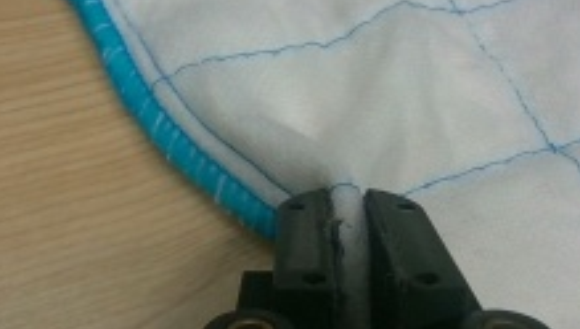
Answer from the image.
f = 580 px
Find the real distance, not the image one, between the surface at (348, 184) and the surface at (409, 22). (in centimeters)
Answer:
5.1 cm.
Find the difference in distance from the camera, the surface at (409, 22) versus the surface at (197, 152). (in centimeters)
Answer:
3.0 cm.
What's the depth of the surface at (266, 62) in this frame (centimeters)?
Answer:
12.5 cm.
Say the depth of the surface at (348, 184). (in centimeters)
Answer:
10.5 cm.
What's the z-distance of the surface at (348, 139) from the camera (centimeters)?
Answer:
11.4 cm.
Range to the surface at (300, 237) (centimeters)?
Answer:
8.5 cm.
